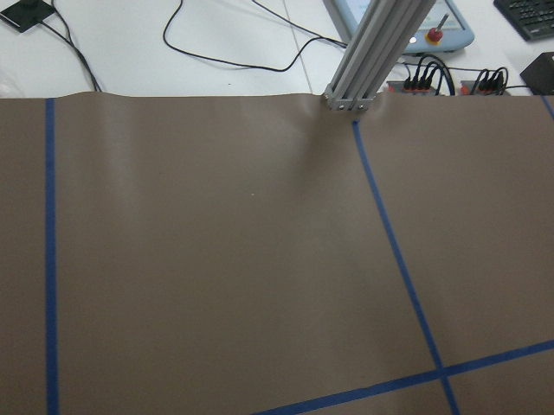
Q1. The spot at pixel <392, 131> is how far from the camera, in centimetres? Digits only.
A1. 59.7

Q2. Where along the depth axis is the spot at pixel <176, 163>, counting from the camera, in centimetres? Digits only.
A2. 49.5

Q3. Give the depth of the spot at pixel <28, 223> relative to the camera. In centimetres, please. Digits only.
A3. 42.7

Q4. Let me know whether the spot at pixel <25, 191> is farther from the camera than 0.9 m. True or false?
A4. False

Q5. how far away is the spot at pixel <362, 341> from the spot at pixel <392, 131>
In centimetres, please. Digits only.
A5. 31.0

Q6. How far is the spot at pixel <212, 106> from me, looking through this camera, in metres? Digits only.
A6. 0.542

